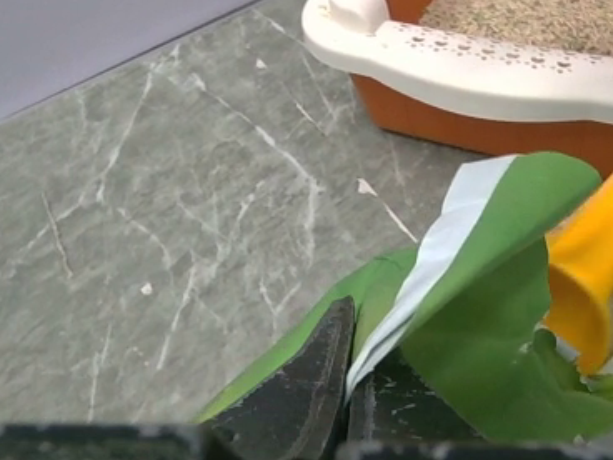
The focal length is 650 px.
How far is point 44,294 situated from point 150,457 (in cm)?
51.1

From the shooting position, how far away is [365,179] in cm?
50.7

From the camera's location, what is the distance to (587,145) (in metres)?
0.42

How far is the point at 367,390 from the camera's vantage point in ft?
0.30

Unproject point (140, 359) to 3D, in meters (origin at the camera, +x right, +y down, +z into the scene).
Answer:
(-0.110, 0.087, 0.453)

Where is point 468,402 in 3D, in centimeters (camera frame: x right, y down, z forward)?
(4.0, 4.3, 15.7)

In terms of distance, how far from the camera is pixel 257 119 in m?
0.58

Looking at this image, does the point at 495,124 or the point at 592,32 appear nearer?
the point at 495,124

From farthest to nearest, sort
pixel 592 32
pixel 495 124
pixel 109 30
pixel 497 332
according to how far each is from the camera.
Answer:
pixel 109 30 > pixel 592 32 > pixel 495 124 > pixel 497 332

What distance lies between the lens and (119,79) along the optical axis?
0.66 metres

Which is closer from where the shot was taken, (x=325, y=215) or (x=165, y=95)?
(x=325, y=215)

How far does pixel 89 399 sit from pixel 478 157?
12.80 inches

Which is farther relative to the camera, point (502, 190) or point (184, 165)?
point (184, 165)

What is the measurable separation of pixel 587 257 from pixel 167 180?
1.376 feet

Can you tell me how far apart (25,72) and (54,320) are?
29.1 centimetres

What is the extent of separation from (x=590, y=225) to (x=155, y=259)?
371mm

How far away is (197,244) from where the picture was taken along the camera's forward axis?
19.91 inches

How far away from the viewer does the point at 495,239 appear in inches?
4.55

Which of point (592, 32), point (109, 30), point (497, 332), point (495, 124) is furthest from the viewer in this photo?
point (109, 30)

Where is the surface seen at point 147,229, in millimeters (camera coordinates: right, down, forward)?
(-122, 0, 528)

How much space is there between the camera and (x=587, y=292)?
191 mm

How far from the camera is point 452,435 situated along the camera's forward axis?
7.6 cm

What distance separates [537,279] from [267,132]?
0.43 m
